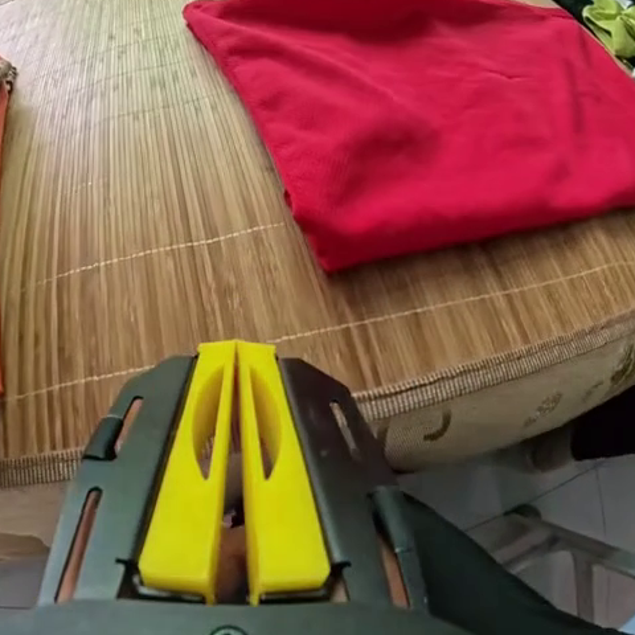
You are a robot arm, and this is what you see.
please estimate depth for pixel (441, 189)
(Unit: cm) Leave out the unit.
27.5
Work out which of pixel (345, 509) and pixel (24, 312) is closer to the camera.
pixel (345, 509)
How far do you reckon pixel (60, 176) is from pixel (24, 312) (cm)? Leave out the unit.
13.3
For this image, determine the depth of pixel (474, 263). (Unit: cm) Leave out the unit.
27.1
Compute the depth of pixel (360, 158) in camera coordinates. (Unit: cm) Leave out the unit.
26.8
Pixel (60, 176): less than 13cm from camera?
no
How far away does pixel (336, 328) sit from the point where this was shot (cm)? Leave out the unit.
23.5
